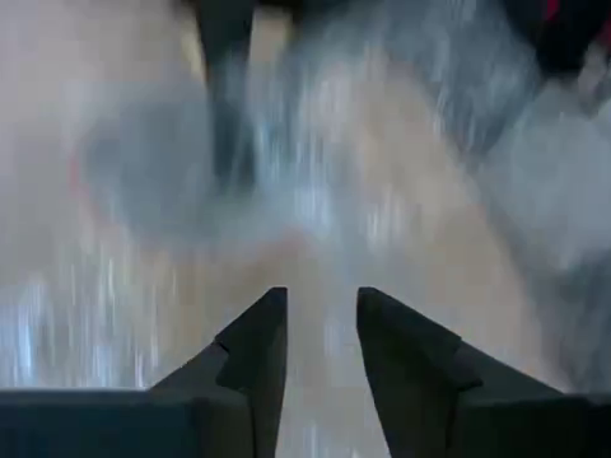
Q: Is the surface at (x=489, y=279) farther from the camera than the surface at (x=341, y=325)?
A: Yes
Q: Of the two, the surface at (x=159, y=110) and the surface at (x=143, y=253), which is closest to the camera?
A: The surface at (x=143, y=253)
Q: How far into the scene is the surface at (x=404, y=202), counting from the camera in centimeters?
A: About 33.3 centimetres
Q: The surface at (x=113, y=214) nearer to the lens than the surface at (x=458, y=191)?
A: Yes
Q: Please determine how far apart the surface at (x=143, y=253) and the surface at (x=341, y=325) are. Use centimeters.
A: About 12.4 centimetres
